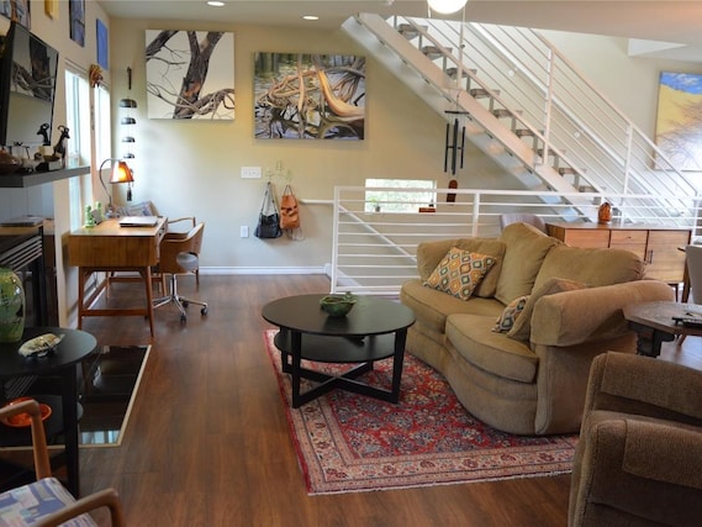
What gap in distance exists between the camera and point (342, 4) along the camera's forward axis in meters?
5.50

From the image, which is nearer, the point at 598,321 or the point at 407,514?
the point at 407,514

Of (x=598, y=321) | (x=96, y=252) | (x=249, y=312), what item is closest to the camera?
(x=598, y=321)

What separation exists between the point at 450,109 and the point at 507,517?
5340mm

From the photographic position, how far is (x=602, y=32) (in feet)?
21.0

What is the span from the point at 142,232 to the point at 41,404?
207cm

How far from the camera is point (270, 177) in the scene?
6963 millimetres

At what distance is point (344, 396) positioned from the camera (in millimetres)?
3568

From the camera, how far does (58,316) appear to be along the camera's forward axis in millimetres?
4084

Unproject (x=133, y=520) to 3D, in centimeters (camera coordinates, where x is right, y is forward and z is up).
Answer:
(-82, 231, -97)

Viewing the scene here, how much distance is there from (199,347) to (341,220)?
3.23 m

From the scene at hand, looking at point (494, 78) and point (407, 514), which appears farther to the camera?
point (494, 78)

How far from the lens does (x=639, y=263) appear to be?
3.26 meters

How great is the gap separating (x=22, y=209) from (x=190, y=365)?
1405 millimetres

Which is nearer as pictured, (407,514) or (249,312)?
(407,514)

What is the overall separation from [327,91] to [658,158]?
4.36m

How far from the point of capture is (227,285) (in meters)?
6.44

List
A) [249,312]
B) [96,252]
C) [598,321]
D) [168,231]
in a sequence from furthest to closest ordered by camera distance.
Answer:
[168,231]
[249,312]
[96,252]
[598,321]

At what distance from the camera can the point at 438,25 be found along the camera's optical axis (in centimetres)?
703

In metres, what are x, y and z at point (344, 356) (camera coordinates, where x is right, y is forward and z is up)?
(-0.03, 3.39, -0.51)

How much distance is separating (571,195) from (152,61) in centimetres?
454

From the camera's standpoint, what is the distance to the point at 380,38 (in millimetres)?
6316

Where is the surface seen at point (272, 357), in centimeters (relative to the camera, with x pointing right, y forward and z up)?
(-54, 424, -65)
